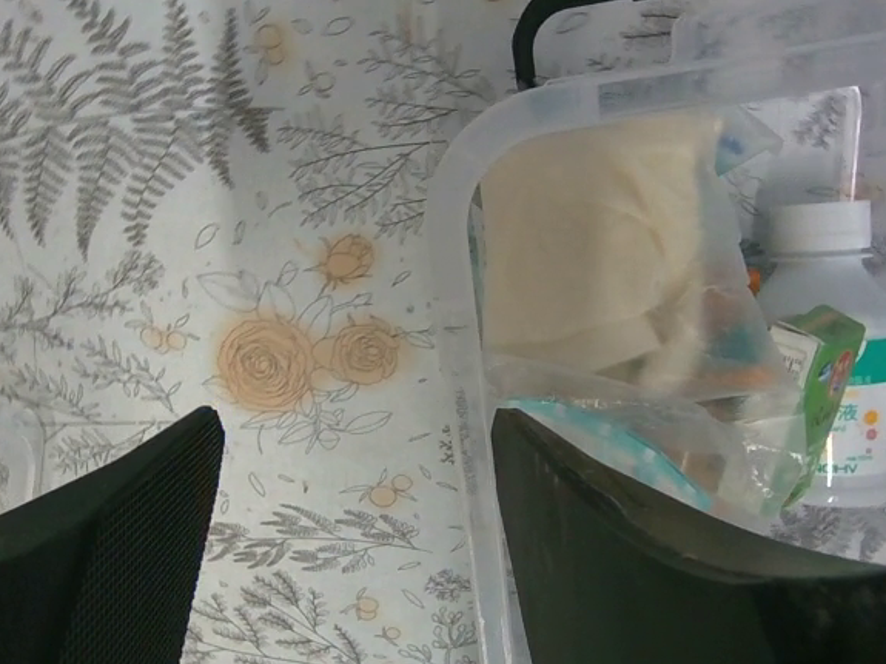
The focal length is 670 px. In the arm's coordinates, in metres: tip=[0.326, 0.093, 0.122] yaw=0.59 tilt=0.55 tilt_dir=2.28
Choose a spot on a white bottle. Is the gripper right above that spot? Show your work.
White bottle: pixel (817, 248)
Spot straight below the gripper: (381, 283)
Gap right in the picture ≈ 0.160 m
Gap up in the picture ≈ 0.017 m
Picture right, in the arm's axes = (cos(yaw), sin(yaw)) = (cos(0.59), sin(0.59)) = (0.831, 0.556)
Picture up, in the arm's axes = (-sin(yaw), cos(yaw)) = (-0.556, 0.831)
Move = gap right × picture right + gap up × picture up = 0.160 × (0.831, 0.556) + 0.017 × (-0.556, 0.831) = (0.124, 0.103) m
New position = tip + move = (0.326, 0.093) + (0.124, 0.103) = (0.450, 0.196) m
Distance to move = √(0.124² + 0.103²) = 0.161 m
Lined up (within 0.02 m)? 0.161 ≥ 0.02, so no
